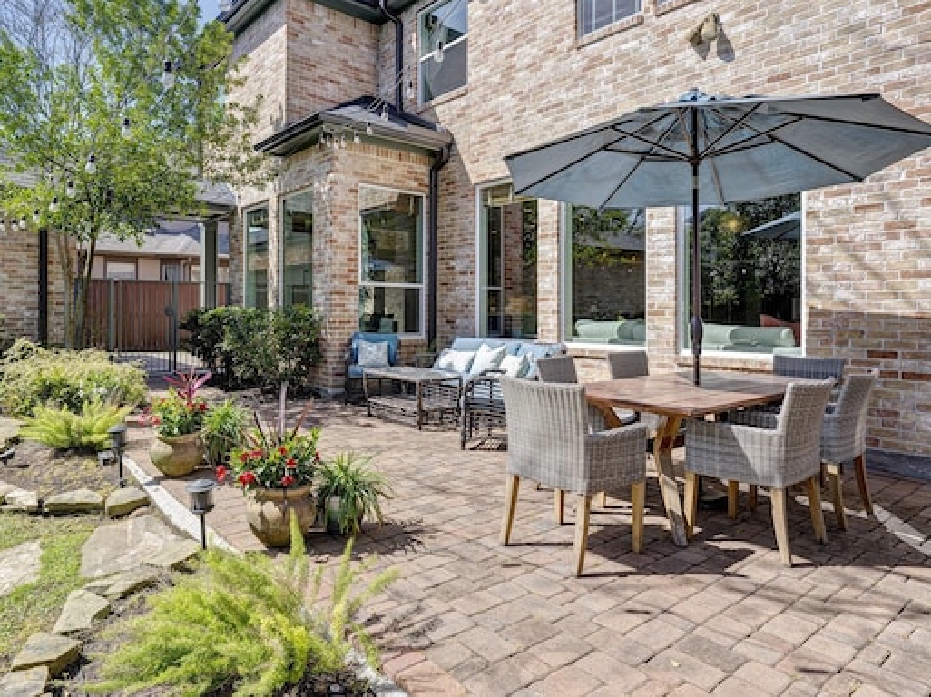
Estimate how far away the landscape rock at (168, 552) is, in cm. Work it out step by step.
Opposite edges: (144, 564), (195, 540)
True size ≈ 31.0 cm
Size in the image = √((195 − 144)² + (564 − 540)²) = 56 px
Focal length ≈ 600 px
Depth = focal length × true size ÷ size in the image = 600 × 31.0 ÷ 56 = 332.1 cm
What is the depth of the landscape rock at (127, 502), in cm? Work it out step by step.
Opposite edges: (104, 514), (147, 495)
True size ≈ 33.6 cm
Size in the image = √((147 − 104)² + (514 − 495)²) = 47 px
Depth = focal length × true size ÷ size in the image = 600 × 33.6 ÷ 47 = 428.9 cm
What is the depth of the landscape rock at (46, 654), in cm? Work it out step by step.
Opposite edges: (19, 650), (79, 657)
True size ≈ 24.2 cm
Size in the image = √((79 − 19)² + (657 − 650)²) = 60 px
Depth = focal length × true size ÷ size in the image = 600 × 24.2 ÷ 60 = 242.0 cm
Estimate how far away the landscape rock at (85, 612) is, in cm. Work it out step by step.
Opposite edges: (52, 632), (111, 603)
True size ≈ 30.1 cm
Size in the image = √((111 − 52)² + (632 − 603)²) = 66 px
Depth = focal length × true size ÷ size in the image = 600 × 30.1 ÷ 66 = 273.6 cm
